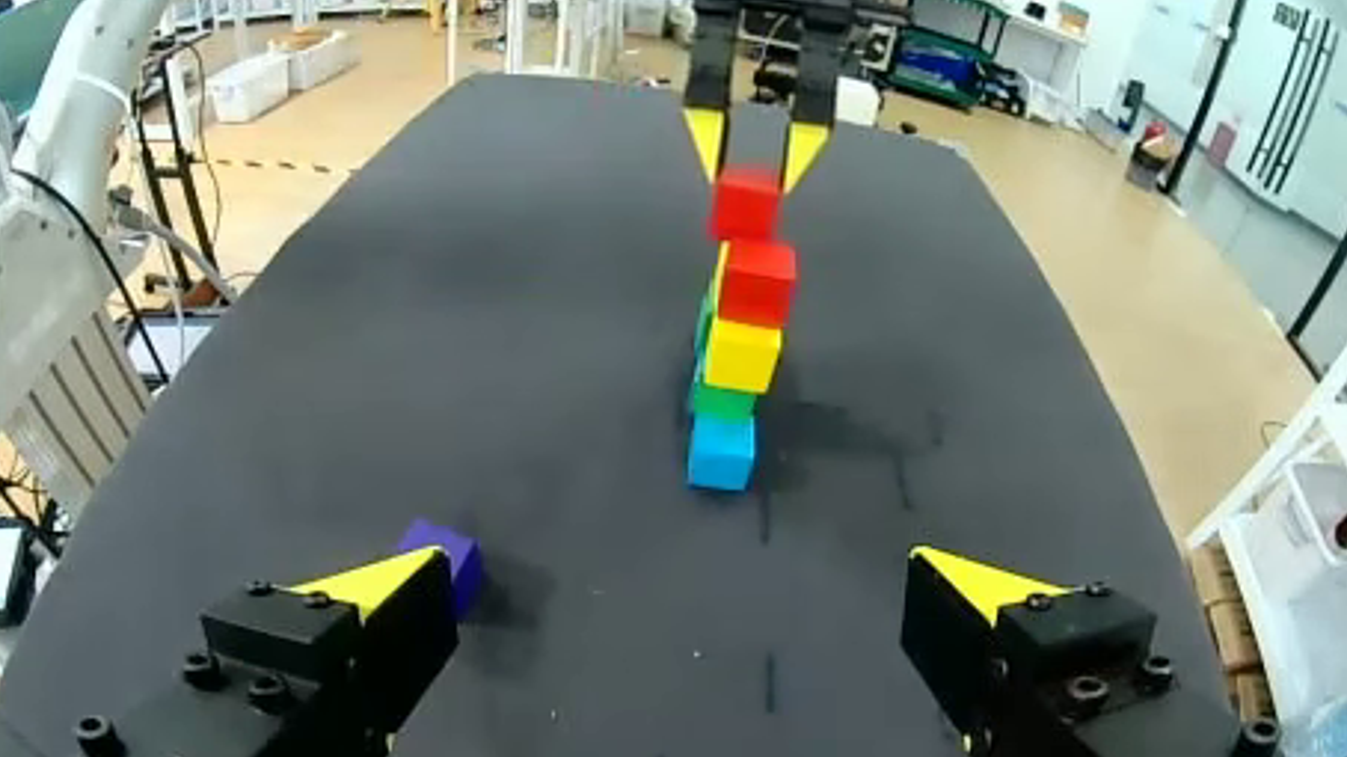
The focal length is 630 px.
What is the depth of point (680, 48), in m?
3.661
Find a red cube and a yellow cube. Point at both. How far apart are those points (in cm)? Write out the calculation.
Red cube: at (758, 277), depth ≈ 27.3 cm
Yellow cube: at (746, 351), depth ≈ 28.8 cm
Difference across the image ≈ 3.3 cm
Depth difference = 28.8 - 27.3 = 1.5 cm
Distance = √(difference across the image² + depth difference²) = √(3.3² + 1.5²) = 3.6 cm
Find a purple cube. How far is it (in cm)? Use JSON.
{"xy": [467, 568], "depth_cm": 24.1}
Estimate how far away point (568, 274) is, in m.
0.445
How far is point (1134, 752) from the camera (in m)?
0.042
